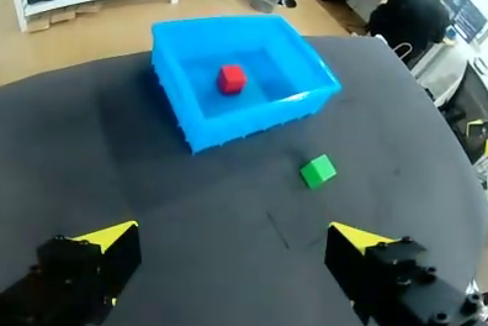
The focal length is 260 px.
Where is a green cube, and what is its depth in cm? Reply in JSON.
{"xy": [321, 169], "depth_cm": 30.9}
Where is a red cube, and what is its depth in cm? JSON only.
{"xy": [233, 79], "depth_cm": 34.2}
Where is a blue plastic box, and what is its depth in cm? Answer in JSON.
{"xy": [290, 85], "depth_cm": 41.7}
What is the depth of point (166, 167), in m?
0.287
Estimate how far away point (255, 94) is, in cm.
38.3
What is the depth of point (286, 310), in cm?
23.1
